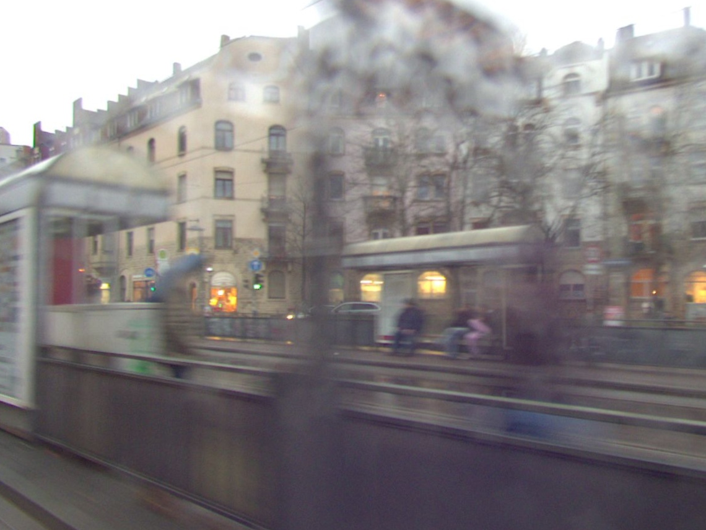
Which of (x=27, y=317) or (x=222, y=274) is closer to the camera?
(x=27, y=317)

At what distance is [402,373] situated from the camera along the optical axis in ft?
42.6

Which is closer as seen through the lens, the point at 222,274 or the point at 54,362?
the point at 54,362

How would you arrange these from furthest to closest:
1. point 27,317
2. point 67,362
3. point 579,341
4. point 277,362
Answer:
point 277,362, point 27,317, point 67,362, point 579,341

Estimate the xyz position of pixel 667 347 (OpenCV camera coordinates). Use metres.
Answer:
(5.83, 1.48, 10.80)

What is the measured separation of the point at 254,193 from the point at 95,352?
4143cm

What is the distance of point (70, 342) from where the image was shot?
574 centimetres

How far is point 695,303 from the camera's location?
123 ft

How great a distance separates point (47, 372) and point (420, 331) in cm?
985

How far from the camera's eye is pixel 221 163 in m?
45.6

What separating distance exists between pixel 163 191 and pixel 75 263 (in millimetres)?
1183

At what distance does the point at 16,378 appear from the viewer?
635 cm

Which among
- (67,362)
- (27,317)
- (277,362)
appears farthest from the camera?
(277,362)

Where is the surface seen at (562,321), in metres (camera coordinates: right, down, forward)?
(0.85, 0.22, 2.42)

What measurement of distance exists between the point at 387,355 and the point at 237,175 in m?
33.2

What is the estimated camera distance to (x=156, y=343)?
535cm

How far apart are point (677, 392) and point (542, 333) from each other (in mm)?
7922

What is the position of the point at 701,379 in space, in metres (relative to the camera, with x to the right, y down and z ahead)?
(5.86, 1.86, 9.70)

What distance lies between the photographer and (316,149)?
3041 mm

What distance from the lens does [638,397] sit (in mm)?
9066

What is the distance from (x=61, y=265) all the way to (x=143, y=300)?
139 cm

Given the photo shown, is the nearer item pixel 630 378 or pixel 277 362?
pixel 630 378

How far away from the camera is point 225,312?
45297mm
